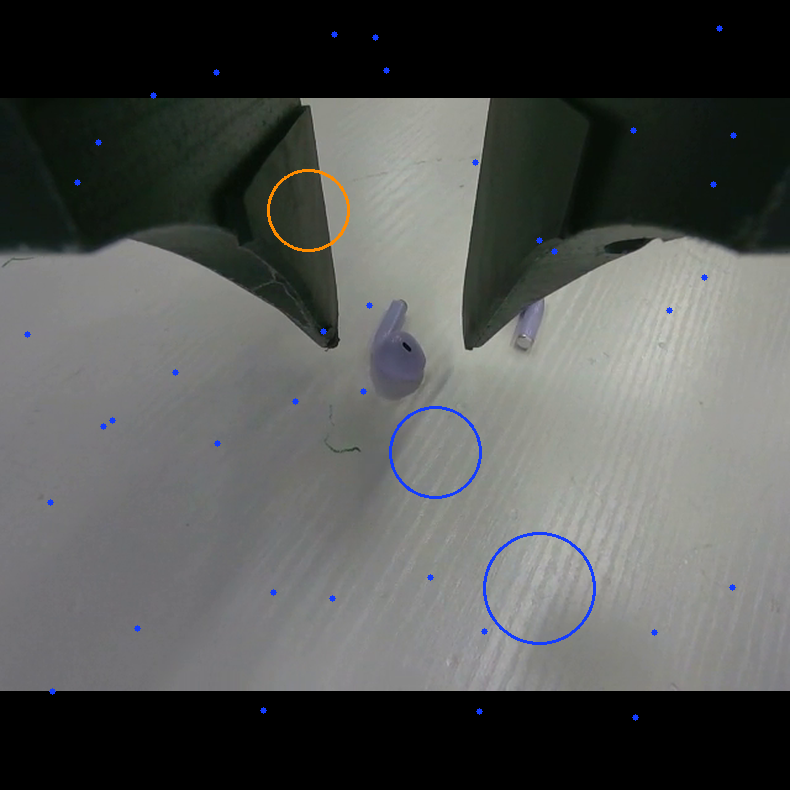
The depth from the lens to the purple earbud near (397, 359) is 147mm.
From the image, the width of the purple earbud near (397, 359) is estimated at 17mm.
